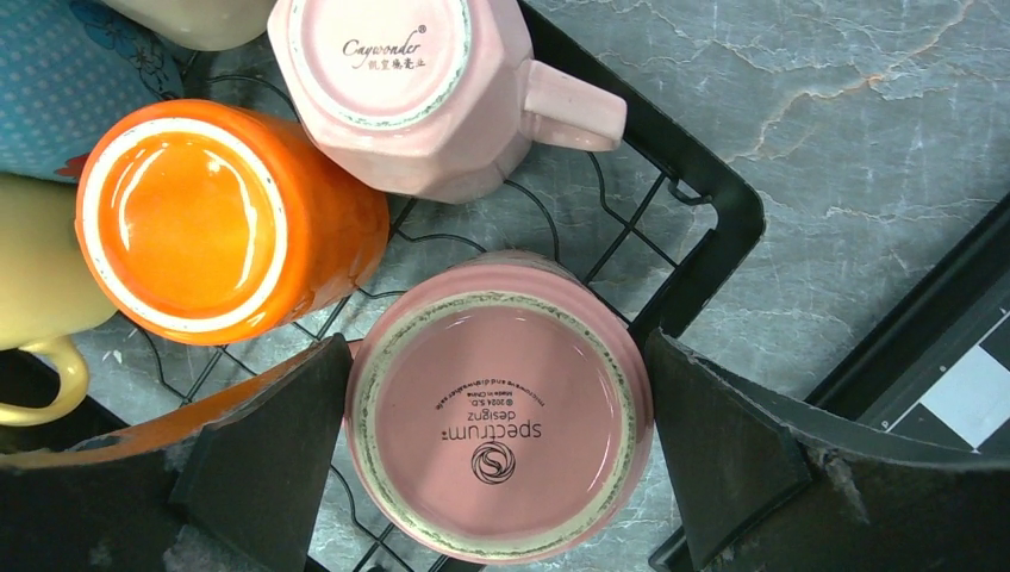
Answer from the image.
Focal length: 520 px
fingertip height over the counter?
Approx. 12.8 cm.
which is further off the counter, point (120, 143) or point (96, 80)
Point (120, 143).
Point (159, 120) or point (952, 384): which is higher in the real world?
Point (159, 120).
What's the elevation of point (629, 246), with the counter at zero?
Approx. 0.0 cm.
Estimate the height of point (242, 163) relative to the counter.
Approx. 11.3 cm.
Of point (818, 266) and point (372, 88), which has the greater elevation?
Point (372, 88).
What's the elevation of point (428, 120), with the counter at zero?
Approx. 13.7 cm.
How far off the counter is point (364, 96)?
Approx. 13.6 cm.
